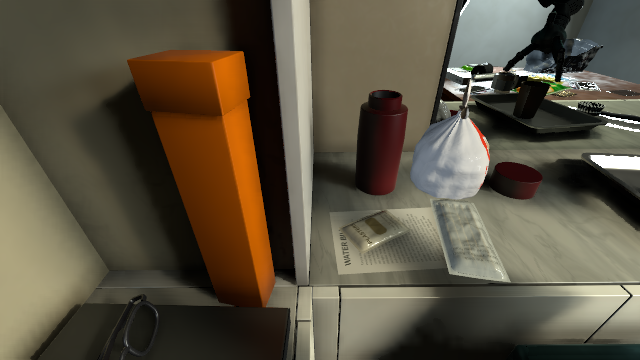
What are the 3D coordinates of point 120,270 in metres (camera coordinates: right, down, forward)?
(-0.312, 0.142, 0.429)

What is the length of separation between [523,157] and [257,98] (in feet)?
2.44

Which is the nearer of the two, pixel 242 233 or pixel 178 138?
pixel 178 138

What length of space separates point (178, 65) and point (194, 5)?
7.6 cm

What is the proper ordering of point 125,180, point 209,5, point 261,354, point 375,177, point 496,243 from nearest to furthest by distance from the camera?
point 209,5 → point 261,354 → point 125,180 → point 496,243 → point 375,177

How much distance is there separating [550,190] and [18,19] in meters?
0.86

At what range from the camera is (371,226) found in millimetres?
484

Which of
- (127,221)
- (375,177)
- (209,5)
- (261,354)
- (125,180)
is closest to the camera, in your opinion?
(209,5)

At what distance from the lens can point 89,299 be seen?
38.8 centimetres

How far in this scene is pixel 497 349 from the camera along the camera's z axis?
18.34 inches

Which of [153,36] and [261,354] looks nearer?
[153,36]

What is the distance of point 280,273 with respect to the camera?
0.42 m

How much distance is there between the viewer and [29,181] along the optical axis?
1.026 ft

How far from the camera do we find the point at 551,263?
0.43m

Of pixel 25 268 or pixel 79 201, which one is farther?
pixel 79 201

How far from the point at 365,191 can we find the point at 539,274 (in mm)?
315

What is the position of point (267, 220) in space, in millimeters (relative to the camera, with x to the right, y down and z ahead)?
(-71, 55, 373)

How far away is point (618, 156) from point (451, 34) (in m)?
0.51

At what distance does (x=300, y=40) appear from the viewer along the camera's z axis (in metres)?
0.29

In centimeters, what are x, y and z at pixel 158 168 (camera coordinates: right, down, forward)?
(-19.3, -1.4, 32.8)

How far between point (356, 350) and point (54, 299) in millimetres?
436

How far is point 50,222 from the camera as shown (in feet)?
1.10

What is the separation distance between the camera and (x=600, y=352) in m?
0.37
